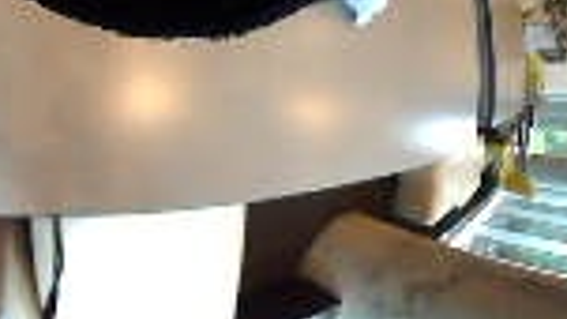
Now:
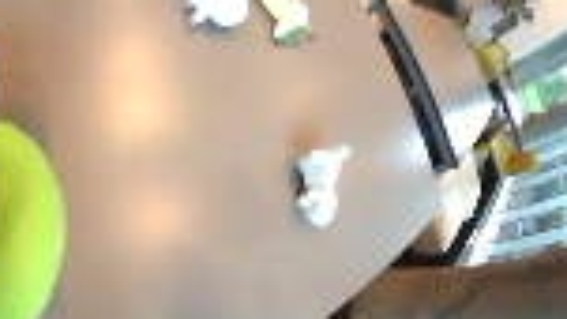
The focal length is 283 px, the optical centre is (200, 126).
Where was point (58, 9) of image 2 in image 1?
out of view
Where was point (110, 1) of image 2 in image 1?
out of view
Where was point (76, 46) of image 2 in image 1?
out of view
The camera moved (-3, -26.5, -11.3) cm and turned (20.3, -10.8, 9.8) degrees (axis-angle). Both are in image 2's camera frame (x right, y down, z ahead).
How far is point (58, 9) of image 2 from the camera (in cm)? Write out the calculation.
In image 1: out of view, so can't triangulate
Depth by eye ≈ 34.6 cm
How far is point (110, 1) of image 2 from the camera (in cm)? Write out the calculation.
In image 1: out of view, so can't triangulate
Depth by eye ≈ 37.8 cm
